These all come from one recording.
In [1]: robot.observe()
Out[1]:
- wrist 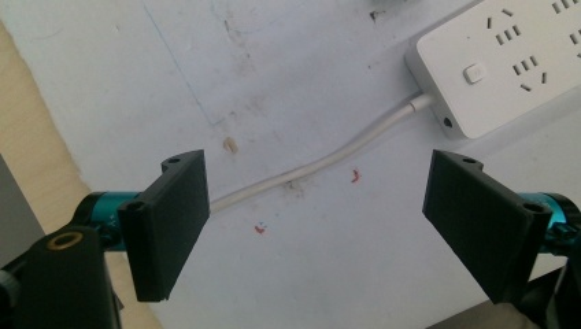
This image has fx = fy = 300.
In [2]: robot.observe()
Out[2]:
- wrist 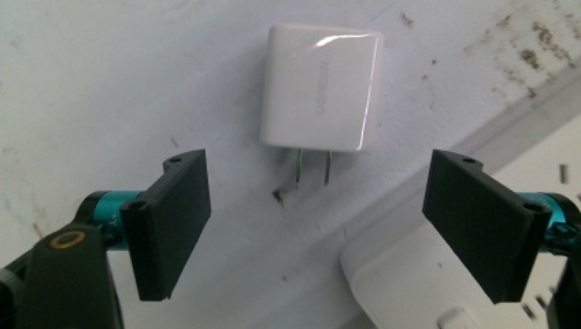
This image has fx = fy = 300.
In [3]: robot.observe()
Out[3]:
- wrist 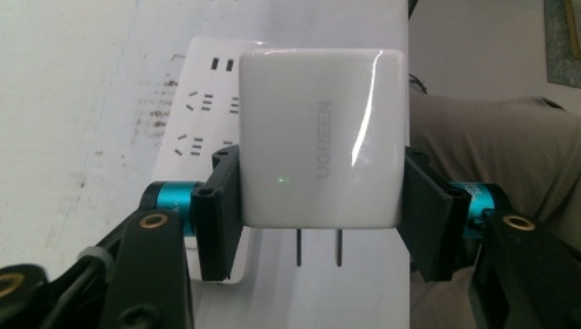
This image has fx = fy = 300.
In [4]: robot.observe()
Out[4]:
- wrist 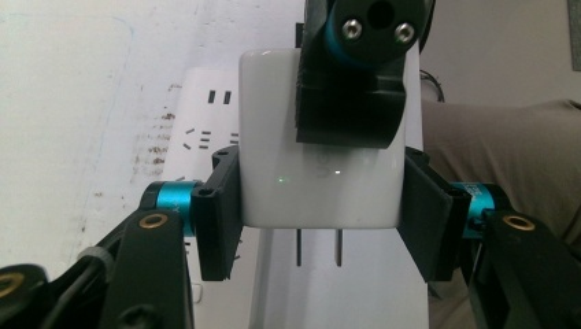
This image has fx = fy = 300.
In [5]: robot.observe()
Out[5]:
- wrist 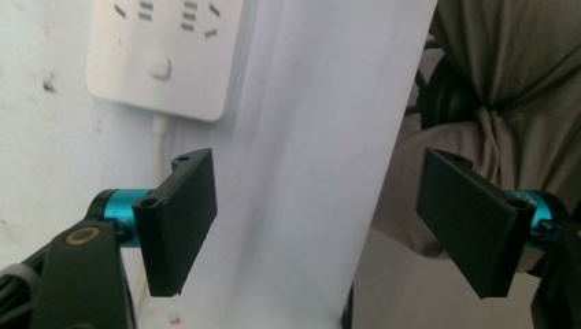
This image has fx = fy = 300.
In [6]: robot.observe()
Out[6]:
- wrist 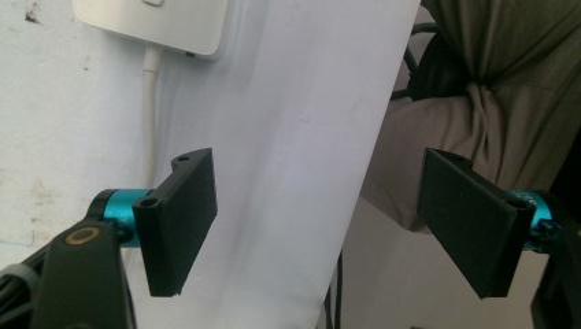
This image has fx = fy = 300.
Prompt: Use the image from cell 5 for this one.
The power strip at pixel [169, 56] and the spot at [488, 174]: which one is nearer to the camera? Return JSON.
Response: {"result": "power strip at pixel [169, 56]"}

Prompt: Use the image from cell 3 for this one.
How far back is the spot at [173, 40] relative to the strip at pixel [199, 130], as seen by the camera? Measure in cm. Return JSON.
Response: {"result_cm": 6.5}

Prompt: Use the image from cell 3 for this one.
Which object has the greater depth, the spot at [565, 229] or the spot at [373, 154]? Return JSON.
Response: {"result": "spot at [565, 229]"}

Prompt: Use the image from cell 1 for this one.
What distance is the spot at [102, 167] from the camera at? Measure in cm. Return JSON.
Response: {"result_cm": 27.8}

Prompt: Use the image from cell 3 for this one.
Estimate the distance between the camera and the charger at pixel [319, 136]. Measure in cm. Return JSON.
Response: {"result_cm": 8.8}

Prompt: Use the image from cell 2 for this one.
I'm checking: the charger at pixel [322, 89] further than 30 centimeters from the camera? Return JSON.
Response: {"result": false}

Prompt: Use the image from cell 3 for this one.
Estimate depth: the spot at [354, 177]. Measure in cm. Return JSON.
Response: {"result_cm": 9.0}

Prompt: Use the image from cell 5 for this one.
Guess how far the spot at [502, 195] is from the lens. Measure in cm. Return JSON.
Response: {"result_cm": 7.6}

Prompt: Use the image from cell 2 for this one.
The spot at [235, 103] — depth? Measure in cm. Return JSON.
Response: {"result_cm": 14.5}

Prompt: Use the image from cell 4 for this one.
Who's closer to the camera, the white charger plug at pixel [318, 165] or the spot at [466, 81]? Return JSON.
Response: {"result": "white charger plug at pixel [318, 165]"}

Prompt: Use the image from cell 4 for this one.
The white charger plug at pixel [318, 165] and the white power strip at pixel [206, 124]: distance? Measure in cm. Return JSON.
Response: {"result_cm": 18.2}

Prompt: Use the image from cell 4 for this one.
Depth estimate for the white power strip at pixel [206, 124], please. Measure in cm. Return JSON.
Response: {"result_cm": 25.0}

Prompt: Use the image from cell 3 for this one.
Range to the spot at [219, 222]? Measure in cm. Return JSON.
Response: {"result_cm": 7.4}

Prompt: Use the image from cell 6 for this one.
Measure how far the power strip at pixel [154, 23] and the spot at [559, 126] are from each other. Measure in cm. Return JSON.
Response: {"result_cm": 47.2}

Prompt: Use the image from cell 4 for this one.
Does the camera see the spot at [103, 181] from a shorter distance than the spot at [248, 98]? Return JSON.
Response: {"result": false}

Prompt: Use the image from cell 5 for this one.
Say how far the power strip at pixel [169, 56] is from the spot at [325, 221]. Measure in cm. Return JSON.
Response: {"result_cm": 16.5}

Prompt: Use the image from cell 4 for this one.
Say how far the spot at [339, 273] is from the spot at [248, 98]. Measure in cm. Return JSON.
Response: {"result_cm": 19.0}

